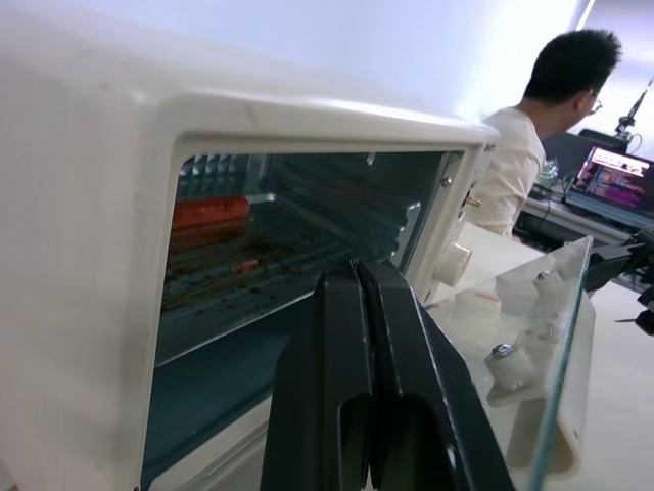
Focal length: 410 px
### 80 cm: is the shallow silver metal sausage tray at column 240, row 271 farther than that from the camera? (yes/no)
No.

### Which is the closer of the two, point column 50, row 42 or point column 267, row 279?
point column 50, row 42

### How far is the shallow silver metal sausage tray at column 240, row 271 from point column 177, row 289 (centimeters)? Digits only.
6.8

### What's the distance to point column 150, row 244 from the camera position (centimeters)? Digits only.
10.1

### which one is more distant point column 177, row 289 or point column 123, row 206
point column 177, row 289

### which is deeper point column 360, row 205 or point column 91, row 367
point column 360, row 205

